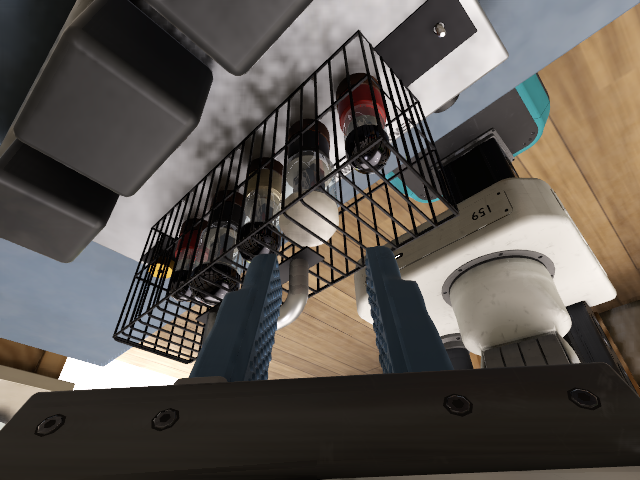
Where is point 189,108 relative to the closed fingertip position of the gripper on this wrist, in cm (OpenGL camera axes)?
(-8.0, 9.3, -7.5)

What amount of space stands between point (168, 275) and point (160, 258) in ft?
0.076

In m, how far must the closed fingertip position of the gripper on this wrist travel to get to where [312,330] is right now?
2.174

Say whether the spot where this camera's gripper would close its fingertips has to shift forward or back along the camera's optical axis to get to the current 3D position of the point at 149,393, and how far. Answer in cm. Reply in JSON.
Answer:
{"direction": "back", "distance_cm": 8.9}

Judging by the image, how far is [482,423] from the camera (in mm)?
63

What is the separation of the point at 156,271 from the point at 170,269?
17mm

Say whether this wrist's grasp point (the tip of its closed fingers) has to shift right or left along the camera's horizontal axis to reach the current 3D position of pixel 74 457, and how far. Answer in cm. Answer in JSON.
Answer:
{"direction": "left", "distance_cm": 4.1}

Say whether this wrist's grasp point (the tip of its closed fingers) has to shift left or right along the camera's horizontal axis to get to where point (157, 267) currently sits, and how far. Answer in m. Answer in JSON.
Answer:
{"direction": "left", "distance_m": 0.179}

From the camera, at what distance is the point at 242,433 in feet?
0.212

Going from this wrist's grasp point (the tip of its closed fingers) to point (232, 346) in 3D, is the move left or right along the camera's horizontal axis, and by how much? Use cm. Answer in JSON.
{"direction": "left", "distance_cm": 2.5}

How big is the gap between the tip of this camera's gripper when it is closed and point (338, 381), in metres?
0.091

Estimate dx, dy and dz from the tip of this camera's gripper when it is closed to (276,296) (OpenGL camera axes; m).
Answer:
(-0.017, -0.008, 0.016)

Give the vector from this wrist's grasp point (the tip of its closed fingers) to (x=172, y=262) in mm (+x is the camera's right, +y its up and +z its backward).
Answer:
(-166, -12, -275)

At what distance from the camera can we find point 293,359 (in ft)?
8.413

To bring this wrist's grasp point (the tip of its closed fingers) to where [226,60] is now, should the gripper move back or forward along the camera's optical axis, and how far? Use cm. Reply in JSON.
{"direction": "forward", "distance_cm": 4.7}

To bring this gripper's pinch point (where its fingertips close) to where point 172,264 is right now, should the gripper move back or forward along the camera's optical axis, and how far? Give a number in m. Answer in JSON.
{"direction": "forward", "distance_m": 0.274}

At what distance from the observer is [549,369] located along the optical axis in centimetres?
7.2

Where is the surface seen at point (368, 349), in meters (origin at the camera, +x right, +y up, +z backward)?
(0.305, -0.689, -2.478)

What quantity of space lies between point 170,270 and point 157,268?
0.045 ft
